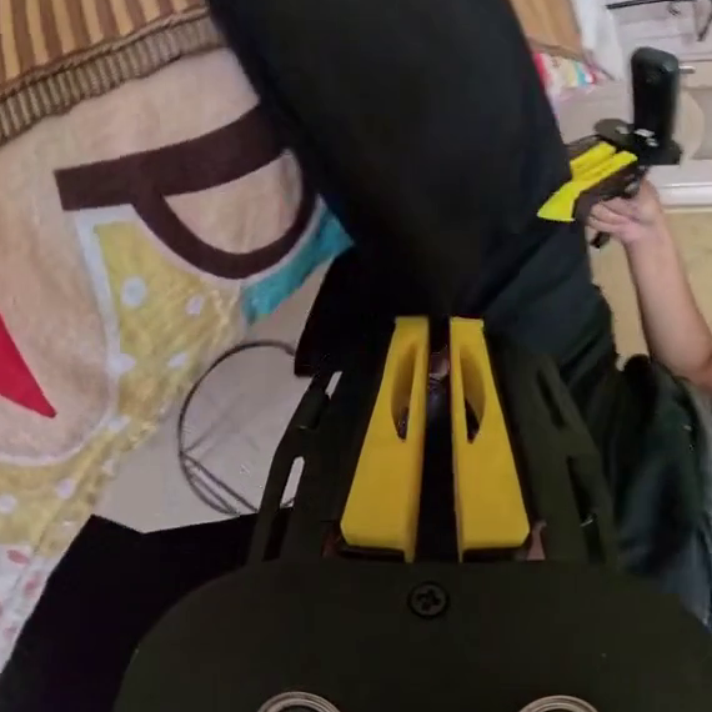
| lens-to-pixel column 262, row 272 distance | 150 mm. |
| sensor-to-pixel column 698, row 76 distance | 1048 mm. |
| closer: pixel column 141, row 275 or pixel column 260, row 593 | Pixel column 260, row 593. |
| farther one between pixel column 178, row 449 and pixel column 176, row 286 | Pixel column 178, row 449. |
